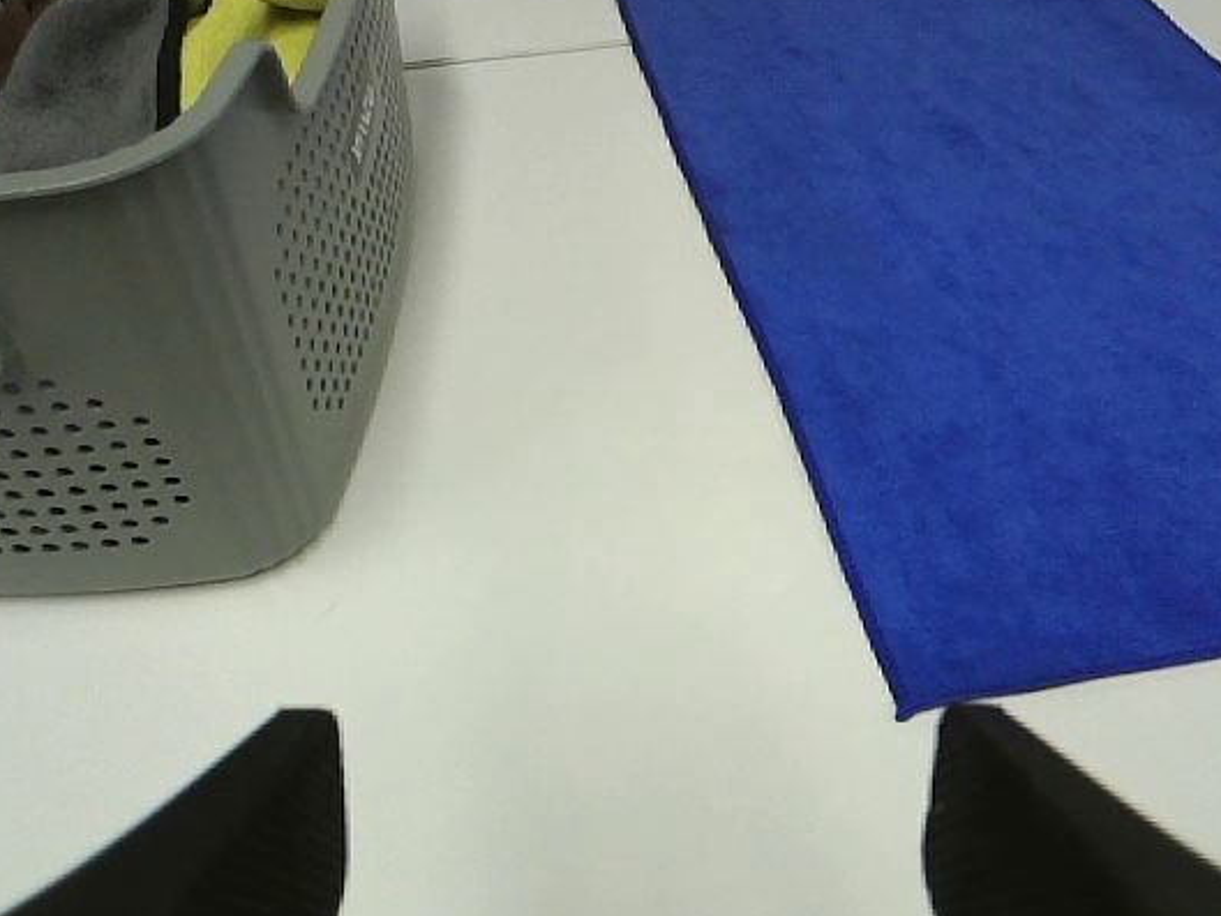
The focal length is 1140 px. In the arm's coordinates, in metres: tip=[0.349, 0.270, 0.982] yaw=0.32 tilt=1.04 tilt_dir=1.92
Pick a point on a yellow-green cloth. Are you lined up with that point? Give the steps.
Yellow-green cloth: at (250, 19)
Going straight down, the gripper lands: below the picture
Error right in the picture ≈ -0.156 m
Error up in the picture ≈ 0.387 m
Picture right, in the arm's axes = (cos(yaw), sin(yaw)) = (cos(0.32), sin(0.32)) = (0.949, 0.315)
Picture up, in the arm's axes = (-sin(yaw), cos(yaw)) = (-0.315, 0.949)
Move = error right * picture right + error up * picture up = -0.156 * (0.949, 0.315) + 0.387 * (-0.315, 0.949) = (-0.270, 0.318) m
New position = tip + move = (0.349, 0.270) + (-0.270, 0.318) = (0.079, 0.588) m
Length of the move = sqrt((-0.270)^2 + 0.318^2) = 0.417 m
Lined up (within 0.02 m)? 0.417 >= 0.02, so no
